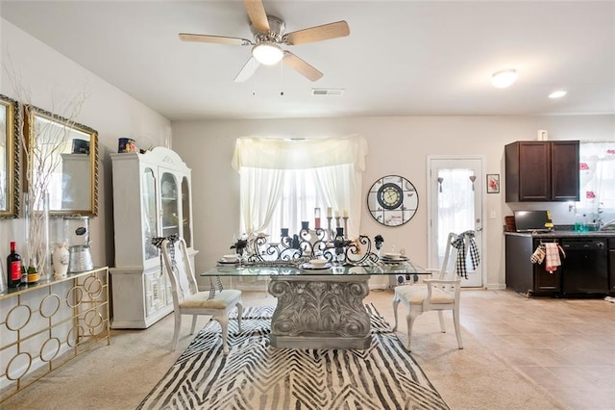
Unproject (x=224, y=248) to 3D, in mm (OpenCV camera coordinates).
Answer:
(-1269, 668, 4770)

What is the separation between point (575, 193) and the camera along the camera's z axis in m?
4.44

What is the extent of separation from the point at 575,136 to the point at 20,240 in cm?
675

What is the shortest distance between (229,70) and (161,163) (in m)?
1.38

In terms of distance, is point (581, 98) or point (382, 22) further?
point (581, 98)

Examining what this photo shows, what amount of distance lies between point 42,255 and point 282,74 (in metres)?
2.56

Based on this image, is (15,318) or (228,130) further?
(228,130)

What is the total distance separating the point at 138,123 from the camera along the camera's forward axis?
393 centimetres

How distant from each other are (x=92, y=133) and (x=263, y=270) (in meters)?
2.20

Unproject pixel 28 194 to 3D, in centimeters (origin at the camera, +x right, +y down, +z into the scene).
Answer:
(-207, -7, 231)

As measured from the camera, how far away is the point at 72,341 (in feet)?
9.16

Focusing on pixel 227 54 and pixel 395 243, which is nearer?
pixel 227 54

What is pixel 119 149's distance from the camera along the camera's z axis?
11.0 ft

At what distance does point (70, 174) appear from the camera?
2807 millimetres

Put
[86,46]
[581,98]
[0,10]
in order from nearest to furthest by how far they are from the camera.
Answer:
[0,10] < [86,46] < [581,98]

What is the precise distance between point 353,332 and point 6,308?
255 centimetres

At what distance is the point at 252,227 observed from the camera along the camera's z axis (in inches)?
181

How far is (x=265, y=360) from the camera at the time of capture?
249 centimetres

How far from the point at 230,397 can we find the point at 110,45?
2.88 m

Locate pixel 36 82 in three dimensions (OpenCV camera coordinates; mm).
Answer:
(-2174, -981, 2502)

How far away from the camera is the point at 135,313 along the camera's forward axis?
10.6 feet

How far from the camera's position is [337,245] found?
2.76 meters

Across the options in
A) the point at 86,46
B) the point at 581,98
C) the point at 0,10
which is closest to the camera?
the point at 0,10
